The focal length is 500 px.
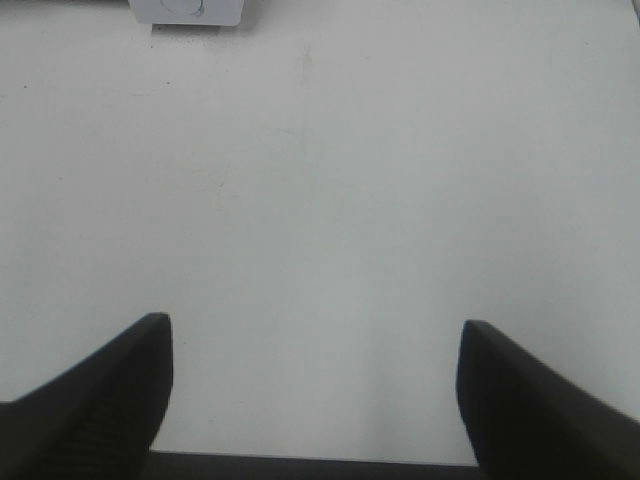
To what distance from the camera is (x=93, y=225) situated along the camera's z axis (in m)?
0.38

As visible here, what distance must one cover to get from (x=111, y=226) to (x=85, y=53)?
0.17 m

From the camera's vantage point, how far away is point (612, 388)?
0.33m

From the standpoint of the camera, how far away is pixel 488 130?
41.2 cm

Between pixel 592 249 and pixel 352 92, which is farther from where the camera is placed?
pixel 352 92

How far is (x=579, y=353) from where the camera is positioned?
33.9 cm

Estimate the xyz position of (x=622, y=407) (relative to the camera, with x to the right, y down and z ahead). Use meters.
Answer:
(0.194, 0.119, 0.325)

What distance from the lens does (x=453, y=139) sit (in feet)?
1.34

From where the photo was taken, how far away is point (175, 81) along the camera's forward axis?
0.43 m

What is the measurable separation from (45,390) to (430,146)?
0.36 metres

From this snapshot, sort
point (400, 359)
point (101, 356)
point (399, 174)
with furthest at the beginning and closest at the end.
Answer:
point (399, 174) > point (400, 359) > point (101, 356)

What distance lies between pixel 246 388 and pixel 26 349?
154 millimetres

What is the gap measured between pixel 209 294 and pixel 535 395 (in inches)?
11.56

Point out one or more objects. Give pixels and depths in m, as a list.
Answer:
- table [320,179]: 0.394 m

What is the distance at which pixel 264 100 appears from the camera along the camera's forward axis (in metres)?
0.42

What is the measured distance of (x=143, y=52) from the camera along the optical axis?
0.45 m

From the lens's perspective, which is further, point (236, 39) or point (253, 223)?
point (236, 39)

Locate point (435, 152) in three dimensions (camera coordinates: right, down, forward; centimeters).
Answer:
(9.3, -5.6, 40.4)
